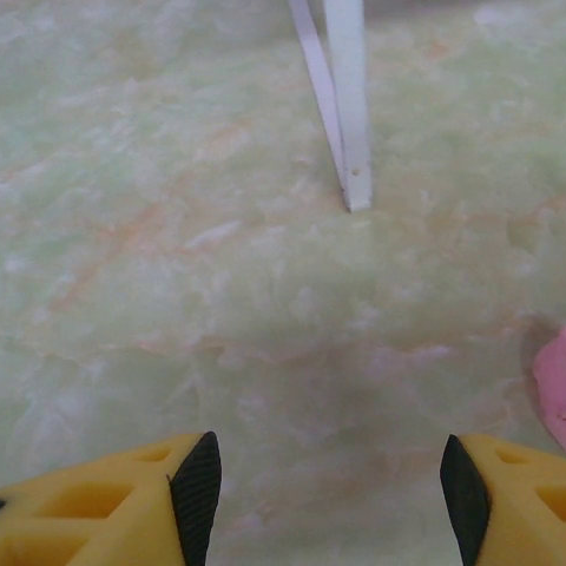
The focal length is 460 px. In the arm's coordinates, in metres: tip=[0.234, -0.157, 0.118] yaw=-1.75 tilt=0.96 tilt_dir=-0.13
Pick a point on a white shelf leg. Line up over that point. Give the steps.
White shelf leg: at (344, 106)
Where the gripper would land: (349, 466)
Gap right in the picture ≈ 0.002 m
Gap up in the picture ≈ 0.119 m
Picture right, in the arm's axes = (cos(yaw), sin(yaw)) = (cos(-1.75), sin(-1.75)) = (-0.178, -0.984)
Picture up, in the arm's axes = (-sin(yaw), cos(yaw)) = (0.984, -0.178)
Move = gap right × picture right + gap up × picture up = 0.002 × (-0.178, -0.984) + 0.119 × (0.984, -0.178) = (0.117, -0.023) m
Target = tip + move = (0.234, -0.157) + (0.117, -0.023) = (0.351, -0.180) m
Length of the move = √(0.117² + (-0.023)²) = 0.119 m
Already lined up (within 0.02 m)? 0.119 ≥ 0.02, so no
